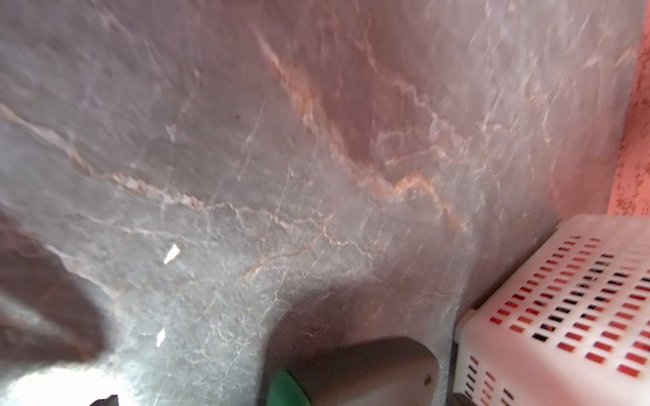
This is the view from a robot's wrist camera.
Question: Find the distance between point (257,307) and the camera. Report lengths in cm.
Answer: Approximately 12.9cm.

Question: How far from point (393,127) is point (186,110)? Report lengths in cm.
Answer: I get 9.0cm.

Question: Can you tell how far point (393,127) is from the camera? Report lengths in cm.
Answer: It's 15.1cm away.

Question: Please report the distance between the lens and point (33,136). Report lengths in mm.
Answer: Roughly 68mm.

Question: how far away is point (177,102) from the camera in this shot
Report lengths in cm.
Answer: Somewhere near 8.8cm.

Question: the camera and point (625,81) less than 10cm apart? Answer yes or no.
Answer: no

